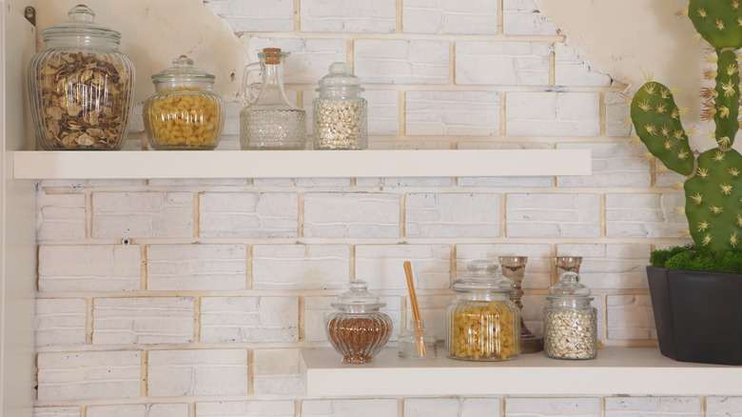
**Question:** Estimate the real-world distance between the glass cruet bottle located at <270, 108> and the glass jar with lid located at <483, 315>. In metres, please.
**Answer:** 0.562 metres

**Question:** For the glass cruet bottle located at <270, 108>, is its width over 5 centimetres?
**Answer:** Yes

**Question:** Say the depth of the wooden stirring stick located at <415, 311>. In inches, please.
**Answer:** 93.4 inches

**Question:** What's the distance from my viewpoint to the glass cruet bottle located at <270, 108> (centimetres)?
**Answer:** 231.3 centimetres

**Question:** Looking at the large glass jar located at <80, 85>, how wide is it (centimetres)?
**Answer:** 19.4 centimetres

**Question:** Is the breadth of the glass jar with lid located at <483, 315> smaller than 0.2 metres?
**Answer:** Yes

